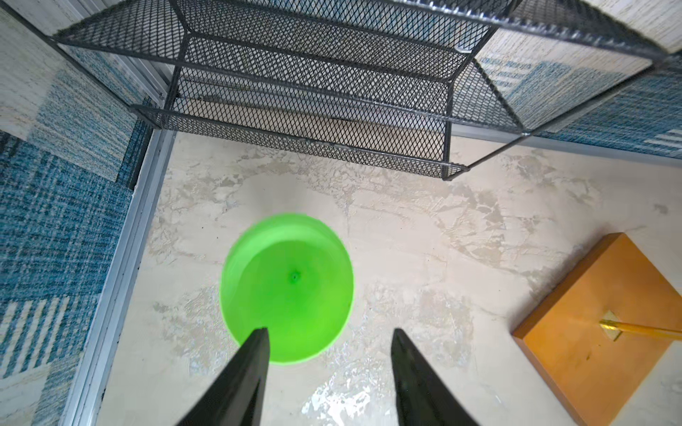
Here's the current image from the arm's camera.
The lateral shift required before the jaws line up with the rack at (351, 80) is 35 millimetres to the right.
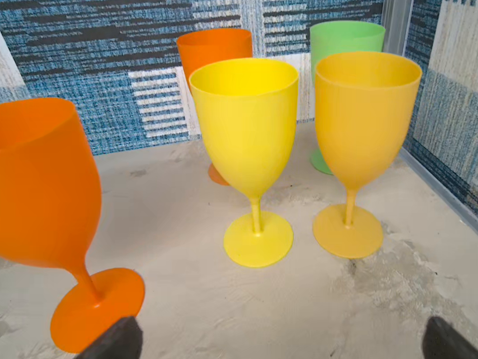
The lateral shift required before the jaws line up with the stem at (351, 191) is 72 millimetres to the right.
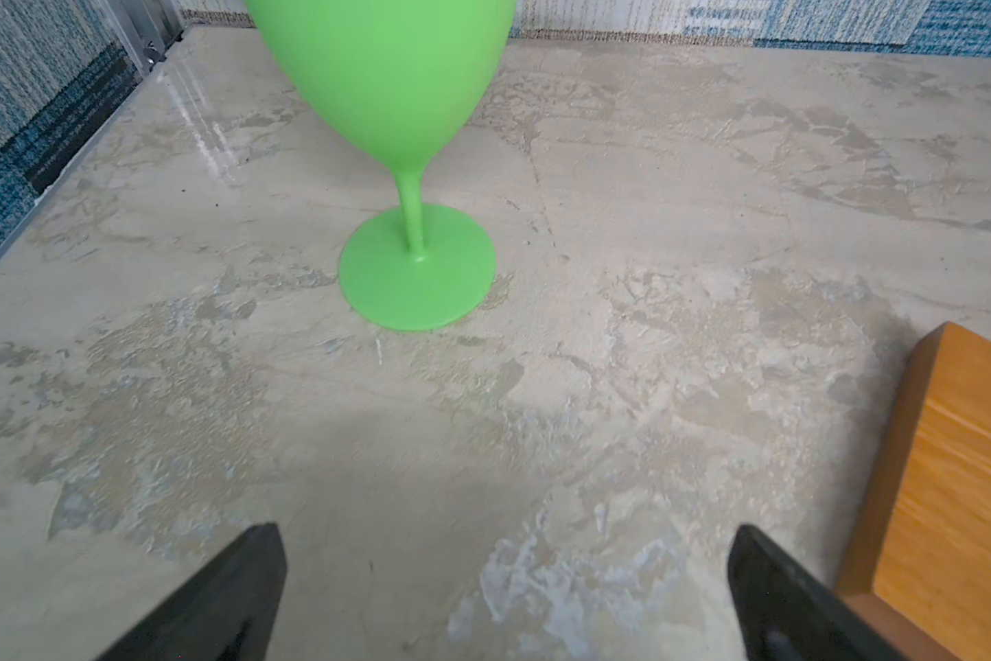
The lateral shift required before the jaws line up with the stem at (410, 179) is 33 millimetres to the left.
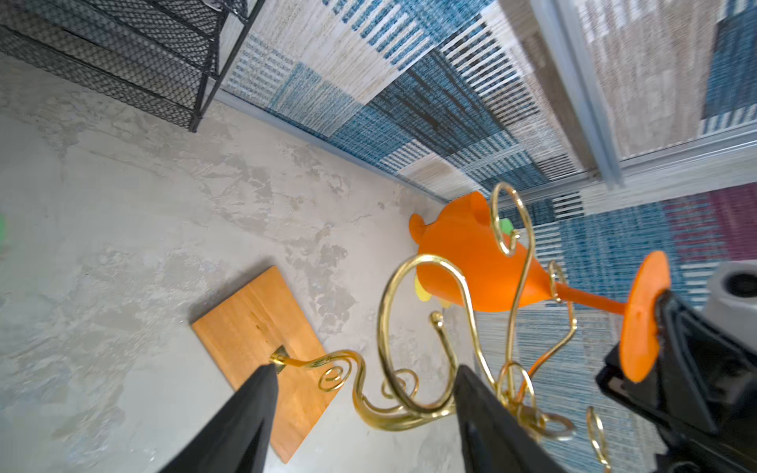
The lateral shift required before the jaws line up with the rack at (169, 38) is 216 millimetres to the left.
